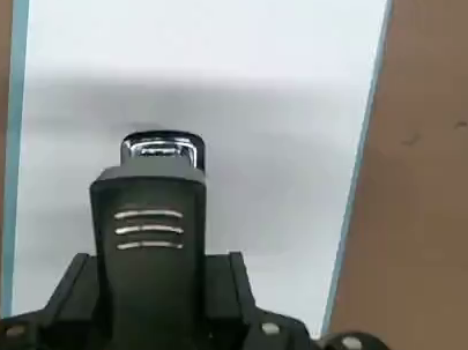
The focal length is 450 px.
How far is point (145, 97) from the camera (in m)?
0.269
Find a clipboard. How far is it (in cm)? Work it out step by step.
Location: (208, 8)
Edge pixels: (11, 75), (372, 96)
Size in pixels = √((372 − 11)² + (96 − 75)²) = 362 px
Physical size ≈ 22.1 cm
Distance from the camera = focal length × physical size ÷ size in pixels = 450 × 22.1 ÷ 362 = 27.5 cm
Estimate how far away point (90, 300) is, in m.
0.116
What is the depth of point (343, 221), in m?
0.297
